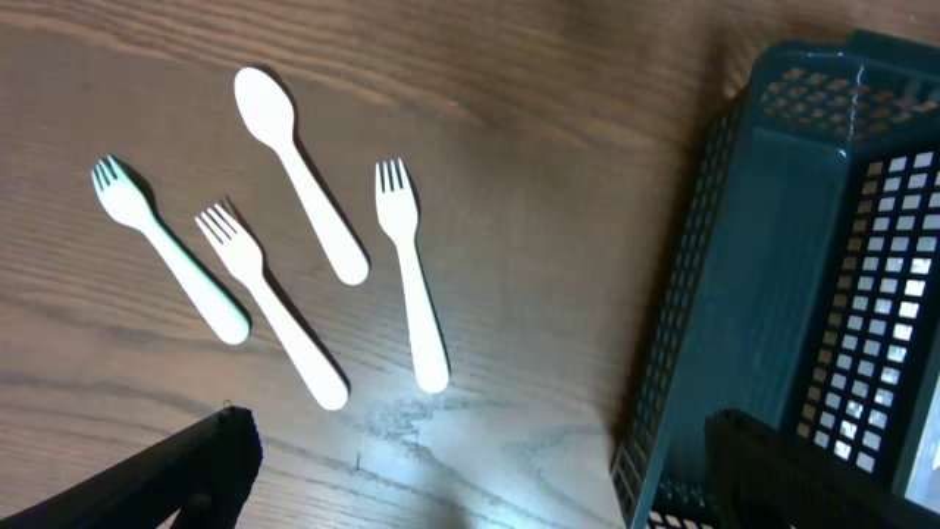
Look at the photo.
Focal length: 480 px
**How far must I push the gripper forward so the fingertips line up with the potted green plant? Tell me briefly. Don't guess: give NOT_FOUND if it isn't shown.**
NOT_FOUND

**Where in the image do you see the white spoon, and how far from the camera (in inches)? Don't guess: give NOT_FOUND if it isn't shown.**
<301, 177>, 12.8 inches

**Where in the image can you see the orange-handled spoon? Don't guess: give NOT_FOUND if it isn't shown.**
NOT_FOUND

